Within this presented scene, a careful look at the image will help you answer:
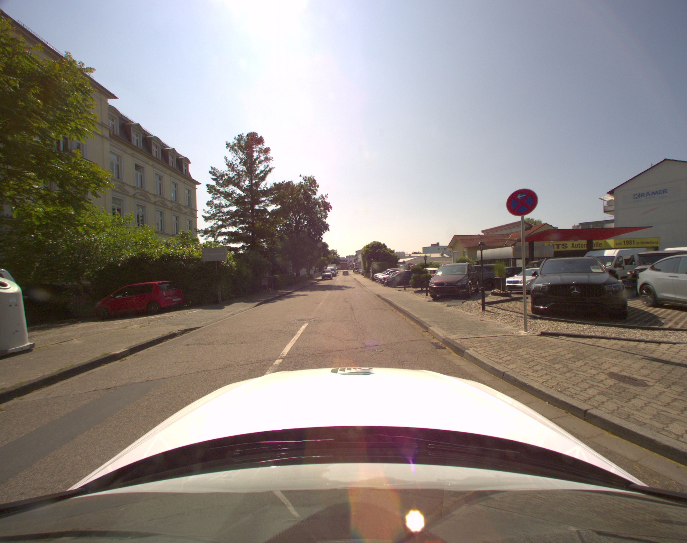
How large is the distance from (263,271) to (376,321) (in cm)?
1450

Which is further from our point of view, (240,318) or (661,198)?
(661,198)

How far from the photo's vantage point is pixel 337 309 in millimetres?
10482

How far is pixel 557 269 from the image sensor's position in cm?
819

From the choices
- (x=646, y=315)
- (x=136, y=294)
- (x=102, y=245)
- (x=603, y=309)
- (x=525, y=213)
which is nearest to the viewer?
(x=525, y=213)

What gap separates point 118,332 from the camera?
679 cm

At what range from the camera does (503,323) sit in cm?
665

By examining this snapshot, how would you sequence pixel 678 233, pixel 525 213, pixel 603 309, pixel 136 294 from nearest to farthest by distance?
pixel 525 213, pixel 603 309, pixel 136 294, pixel 678 233

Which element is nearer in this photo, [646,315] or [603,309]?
[603,309]

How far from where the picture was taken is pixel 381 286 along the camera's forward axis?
88.2 feet

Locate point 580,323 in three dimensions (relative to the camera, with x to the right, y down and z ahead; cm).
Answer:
(536, 122, 593)

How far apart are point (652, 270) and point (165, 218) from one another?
34.7m

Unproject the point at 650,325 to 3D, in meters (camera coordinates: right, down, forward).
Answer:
(6.19, 1.13, 5.27)

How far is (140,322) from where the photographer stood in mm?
8108

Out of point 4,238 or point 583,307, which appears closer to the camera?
point 583,307

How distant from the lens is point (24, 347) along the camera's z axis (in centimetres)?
505

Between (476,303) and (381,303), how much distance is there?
4229 mm

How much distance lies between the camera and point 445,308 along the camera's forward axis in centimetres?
955

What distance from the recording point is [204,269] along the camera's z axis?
13.5 meters

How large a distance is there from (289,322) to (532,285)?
739cm

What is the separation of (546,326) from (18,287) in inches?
440

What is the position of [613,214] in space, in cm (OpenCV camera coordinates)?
(4462, -915, 4316)

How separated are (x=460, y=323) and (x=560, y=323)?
2198mm
